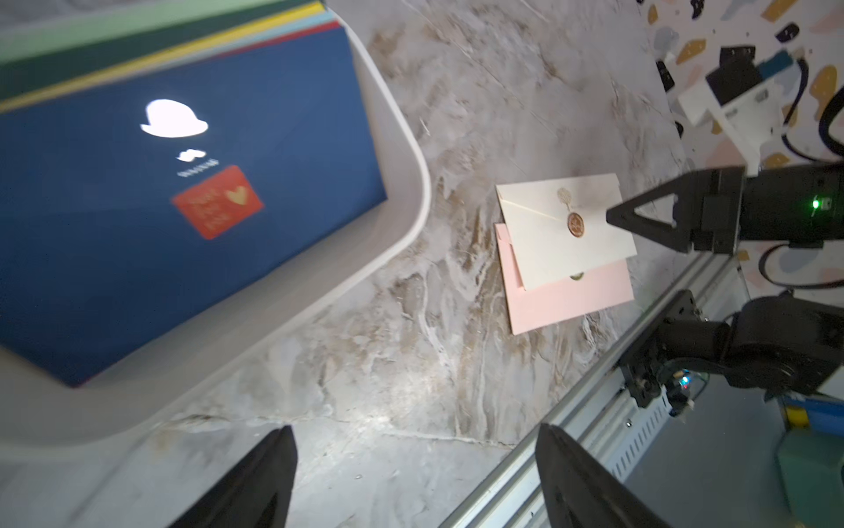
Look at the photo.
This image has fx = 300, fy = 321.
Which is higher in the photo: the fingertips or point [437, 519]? The fingertips are higher in the photo.
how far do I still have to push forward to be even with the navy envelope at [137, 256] 7.6 cm forward.
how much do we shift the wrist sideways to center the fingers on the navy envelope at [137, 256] For the navy envelope at [137, 256]: 14.2 cm to the left.
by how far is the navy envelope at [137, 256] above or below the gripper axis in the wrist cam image Around 2.8 cm up, I think.
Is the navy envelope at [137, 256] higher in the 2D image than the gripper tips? Yes.
